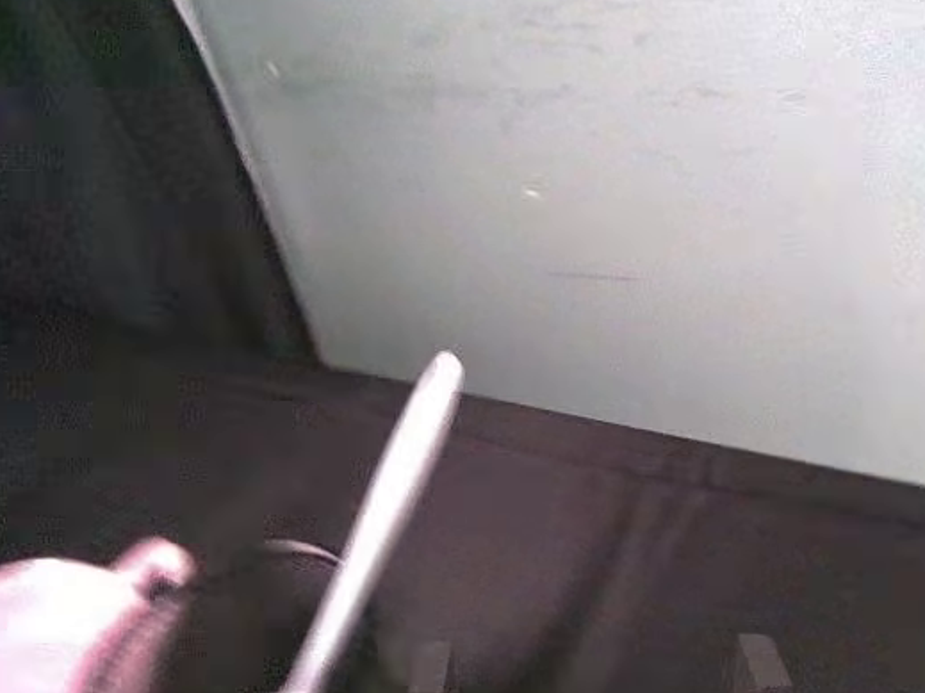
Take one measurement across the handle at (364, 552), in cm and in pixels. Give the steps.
Real span ≈ 1.2 cm
Edges: (347, 544), (386, 562)
Span in the image = √((386 - 347)² + (562 - 544)²) = 43 px
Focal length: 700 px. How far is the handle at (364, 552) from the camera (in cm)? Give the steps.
Distance from the camera = focal length × real span / span in the image = 700 × 1.2 / 43 = 19.5 cm
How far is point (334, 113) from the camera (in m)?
0.811
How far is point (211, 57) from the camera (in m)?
0.845
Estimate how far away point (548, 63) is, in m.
0.660
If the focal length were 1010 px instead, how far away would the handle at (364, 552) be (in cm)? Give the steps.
Distance from the camera = focal length × real span / span in the image = 1010 × 1.2 / 43 = 28.2 cm
